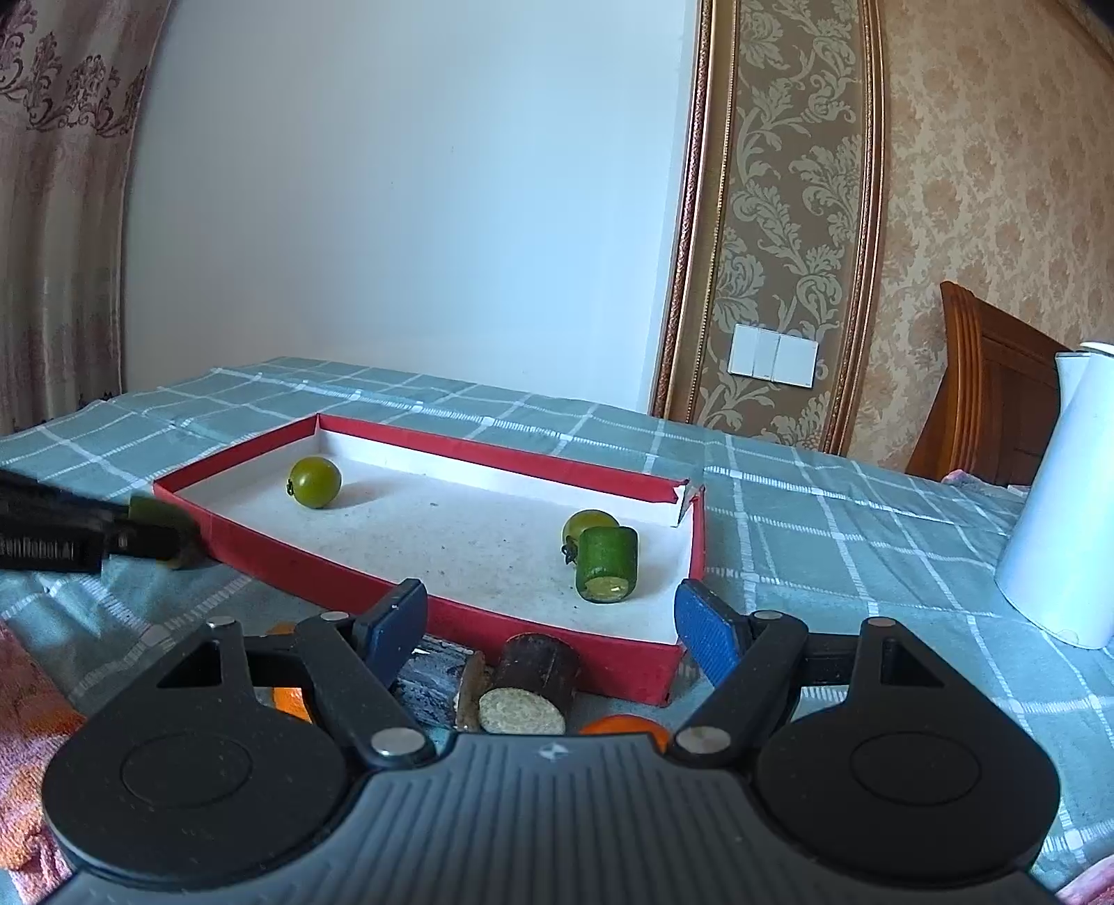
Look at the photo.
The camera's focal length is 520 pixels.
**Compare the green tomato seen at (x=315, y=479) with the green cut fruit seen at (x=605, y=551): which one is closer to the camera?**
the green cut fruit

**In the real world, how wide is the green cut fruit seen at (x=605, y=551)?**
about 3.1 cm

